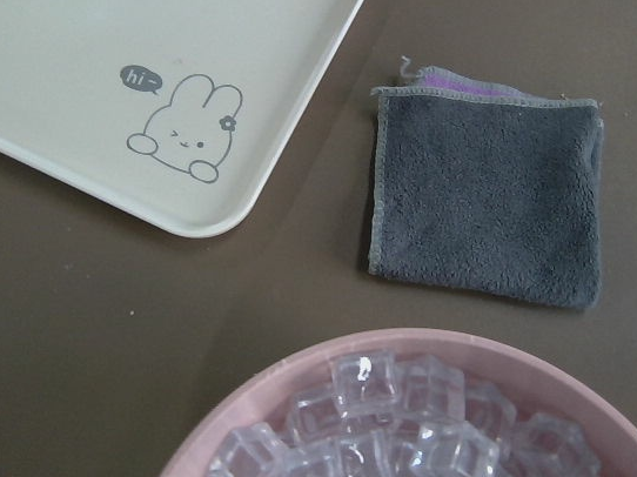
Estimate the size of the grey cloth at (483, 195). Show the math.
Physical size ~ 12.0 cm
Edges: (374, 193), (598, 199)
Size in pixels = sqrt((598 - 374)**2 + (199 - 193)**2) = 224 px
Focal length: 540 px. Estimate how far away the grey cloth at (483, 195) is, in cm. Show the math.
Depth = focal length * physical size / size in pixels = 540 * 12.0 / 224 = 28.9 cm
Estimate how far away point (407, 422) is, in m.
0.21
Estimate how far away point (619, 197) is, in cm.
31.2
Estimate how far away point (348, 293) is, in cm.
29.6
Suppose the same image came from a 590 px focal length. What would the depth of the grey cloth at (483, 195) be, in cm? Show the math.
Depth = focal length * physical size / size in pixels = 590 * 12.0 / 224 = 31.6 cm
